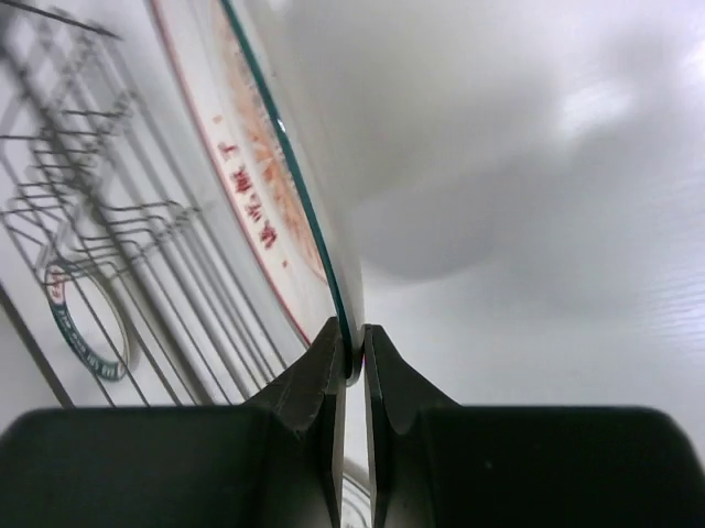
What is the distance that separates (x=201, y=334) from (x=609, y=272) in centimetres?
38.6

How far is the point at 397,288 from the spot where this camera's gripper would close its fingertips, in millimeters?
166

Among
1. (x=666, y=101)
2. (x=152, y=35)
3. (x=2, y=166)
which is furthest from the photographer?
(x=2, y=166)

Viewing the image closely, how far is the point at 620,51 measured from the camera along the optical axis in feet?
0.665

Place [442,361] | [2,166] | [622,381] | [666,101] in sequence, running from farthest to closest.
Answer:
[2,166] > [442,361] > [622,381] > [666,101]

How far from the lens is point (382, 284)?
31.7 centimetres

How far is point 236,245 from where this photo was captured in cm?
38.4

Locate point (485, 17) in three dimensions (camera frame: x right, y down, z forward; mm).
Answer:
(66, -134, 227)

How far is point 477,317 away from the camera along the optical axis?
0.944ft

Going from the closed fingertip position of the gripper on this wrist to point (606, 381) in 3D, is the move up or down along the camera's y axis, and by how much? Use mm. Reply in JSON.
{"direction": "down", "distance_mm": 46}

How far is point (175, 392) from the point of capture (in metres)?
0.533

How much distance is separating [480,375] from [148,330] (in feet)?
1.322

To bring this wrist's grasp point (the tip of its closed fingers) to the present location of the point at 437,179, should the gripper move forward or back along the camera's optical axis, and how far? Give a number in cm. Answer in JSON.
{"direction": "forward", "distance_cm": 12.1}

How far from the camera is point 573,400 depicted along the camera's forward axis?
271 mm

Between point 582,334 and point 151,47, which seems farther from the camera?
point 151,47

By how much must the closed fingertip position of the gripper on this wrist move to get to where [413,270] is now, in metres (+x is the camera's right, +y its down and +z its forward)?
(0.039, -0.021, 0.151)

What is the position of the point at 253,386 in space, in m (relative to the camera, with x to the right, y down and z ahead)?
(-0.109, 0.120, 0.442)

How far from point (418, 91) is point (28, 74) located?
464mm

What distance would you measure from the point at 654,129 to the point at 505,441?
23.2 centimetres

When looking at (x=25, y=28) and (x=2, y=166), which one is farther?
(x=2, y=166)

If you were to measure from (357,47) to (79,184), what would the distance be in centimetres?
39.0

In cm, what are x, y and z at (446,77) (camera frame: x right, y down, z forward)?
(4.9, -11.0, 24.7)

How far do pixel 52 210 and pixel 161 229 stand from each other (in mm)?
221

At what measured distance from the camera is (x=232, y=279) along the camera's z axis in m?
0.403

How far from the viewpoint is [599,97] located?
8.38 inches

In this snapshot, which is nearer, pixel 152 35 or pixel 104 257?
pixel 152 35

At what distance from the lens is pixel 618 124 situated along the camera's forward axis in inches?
8.37
